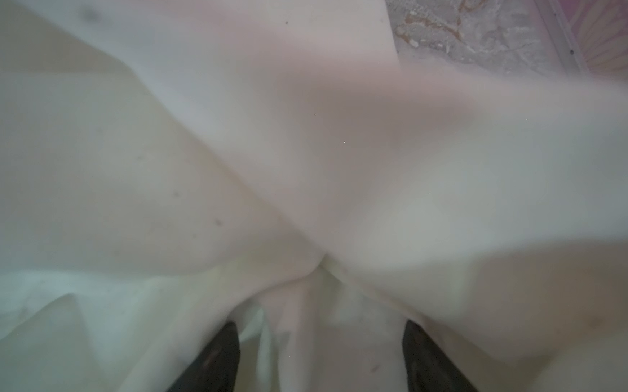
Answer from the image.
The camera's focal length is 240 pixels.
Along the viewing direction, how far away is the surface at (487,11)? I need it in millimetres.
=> I'd estimate 149 mm.
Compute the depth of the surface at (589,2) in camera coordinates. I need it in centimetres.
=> Close to 17.5 cm.
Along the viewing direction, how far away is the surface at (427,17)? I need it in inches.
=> 5.9 in, roughly.
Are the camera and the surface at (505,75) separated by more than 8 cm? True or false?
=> True.
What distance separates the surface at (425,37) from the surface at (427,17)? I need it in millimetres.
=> It comes to 12 mm.
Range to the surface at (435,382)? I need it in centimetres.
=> It's roughly 6.9 cm from the lens.
